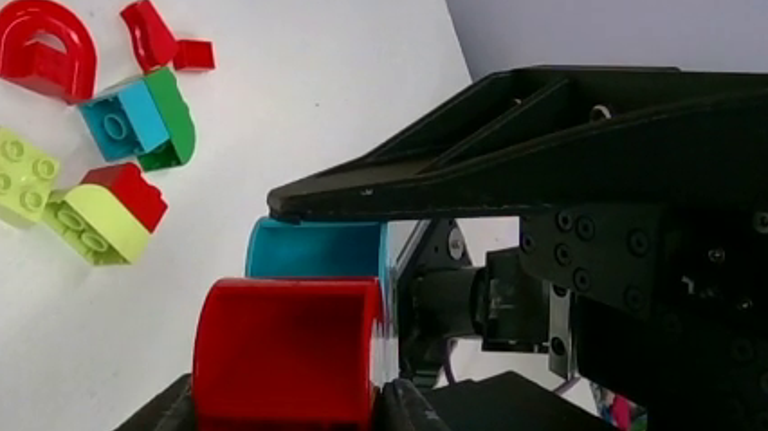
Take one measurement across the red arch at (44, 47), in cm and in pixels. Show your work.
Real size ~ 4.1 cm
Opposite edges: (29, 87), (61, 4)
Size in the image = sqrt((61 - 29)**2 + (87 - 4)**2) = 89 px
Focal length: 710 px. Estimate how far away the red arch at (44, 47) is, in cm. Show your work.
Distance = focal length * real size / size in the image = 710 * 4.1 / 89 = 32.7 cm
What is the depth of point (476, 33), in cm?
73.5
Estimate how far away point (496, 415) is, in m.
0.202
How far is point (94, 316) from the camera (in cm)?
35.7
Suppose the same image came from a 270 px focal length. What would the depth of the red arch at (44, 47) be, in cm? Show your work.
Distance = focal length * real size / size in the image = 270 * 4.1 / 89 = 12.4 cm
